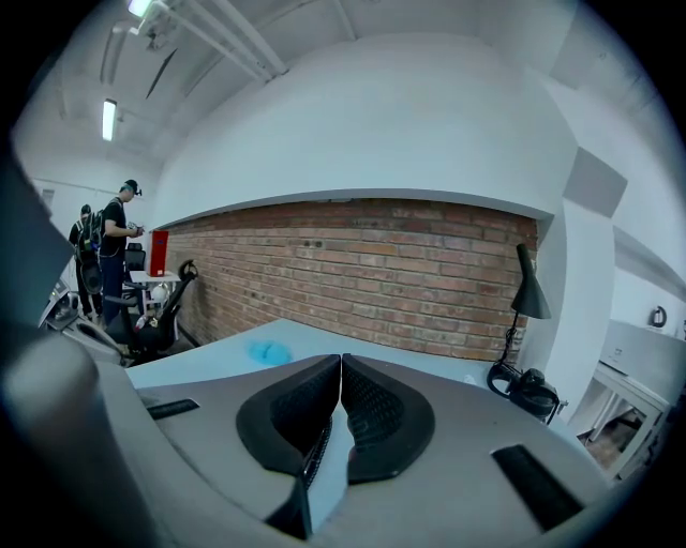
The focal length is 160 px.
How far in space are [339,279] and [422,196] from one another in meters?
0.531

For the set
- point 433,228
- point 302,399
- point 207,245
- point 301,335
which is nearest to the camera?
point 302,399

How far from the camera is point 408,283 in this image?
2.239 feet

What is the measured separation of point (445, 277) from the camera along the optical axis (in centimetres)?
62.9

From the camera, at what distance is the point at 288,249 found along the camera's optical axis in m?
0.901

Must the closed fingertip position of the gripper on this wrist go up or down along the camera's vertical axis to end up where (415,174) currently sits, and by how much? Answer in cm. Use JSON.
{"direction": "up", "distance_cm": 43.3}

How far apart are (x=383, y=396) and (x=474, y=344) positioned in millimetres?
803

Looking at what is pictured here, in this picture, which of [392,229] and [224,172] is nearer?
[392,229]

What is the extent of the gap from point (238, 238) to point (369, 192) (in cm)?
98.8

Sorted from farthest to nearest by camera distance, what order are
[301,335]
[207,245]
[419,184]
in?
[207,245] > [301,335] > [419,184]

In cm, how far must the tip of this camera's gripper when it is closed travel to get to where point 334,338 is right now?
67.9

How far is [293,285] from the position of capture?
888mm

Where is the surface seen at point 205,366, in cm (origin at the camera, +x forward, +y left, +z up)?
(37.1, 42.6, -29.3)

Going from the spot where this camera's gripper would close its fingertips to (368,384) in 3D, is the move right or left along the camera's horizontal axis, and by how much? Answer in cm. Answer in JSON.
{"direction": "right", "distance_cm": 2.1}

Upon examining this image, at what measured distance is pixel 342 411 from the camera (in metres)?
0.324

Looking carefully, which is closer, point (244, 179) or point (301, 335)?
point (301, 335)

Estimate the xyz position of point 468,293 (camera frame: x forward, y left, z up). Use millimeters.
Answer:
(592, -546, -91)

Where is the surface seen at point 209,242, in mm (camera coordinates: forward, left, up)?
(1231, 1220, 280)

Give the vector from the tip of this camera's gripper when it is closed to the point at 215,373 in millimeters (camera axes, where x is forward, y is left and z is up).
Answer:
(257, 370, -247)

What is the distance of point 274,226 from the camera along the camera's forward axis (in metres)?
0.941

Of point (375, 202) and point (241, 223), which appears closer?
point (375, 202)

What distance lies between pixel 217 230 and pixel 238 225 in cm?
33.2

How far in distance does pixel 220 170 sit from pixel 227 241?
0.607 meters

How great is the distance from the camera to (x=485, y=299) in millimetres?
565

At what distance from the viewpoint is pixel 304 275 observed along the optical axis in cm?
86.2

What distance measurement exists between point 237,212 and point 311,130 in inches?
31.84

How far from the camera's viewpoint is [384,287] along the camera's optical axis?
2.360 feet
